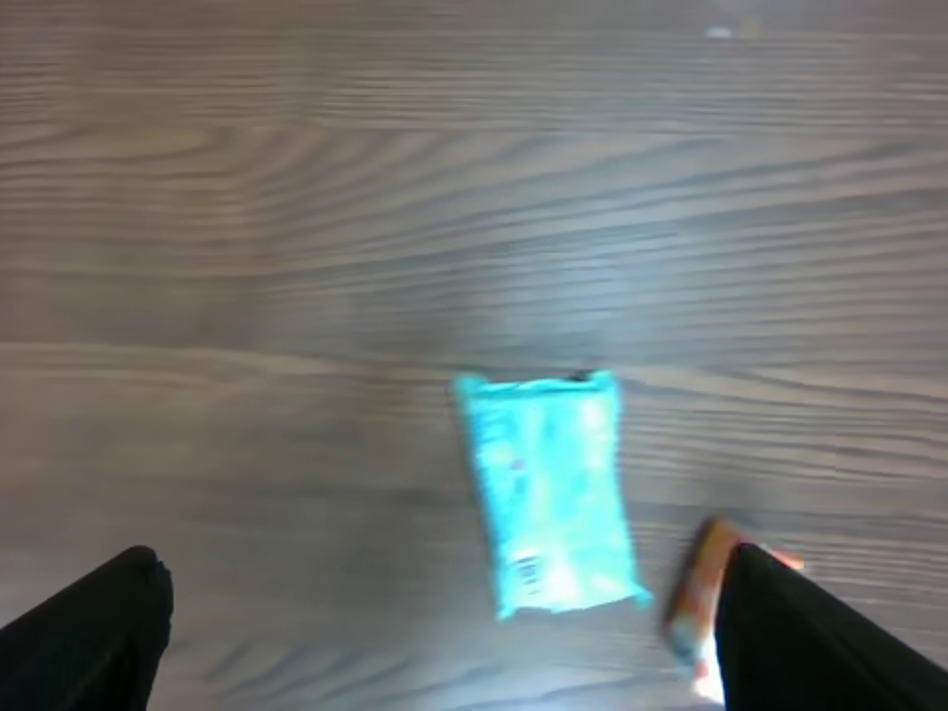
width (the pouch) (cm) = 6.9
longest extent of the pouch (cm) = 11.9
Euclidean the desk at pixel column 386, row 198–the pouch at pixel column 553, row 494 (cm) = 17.8
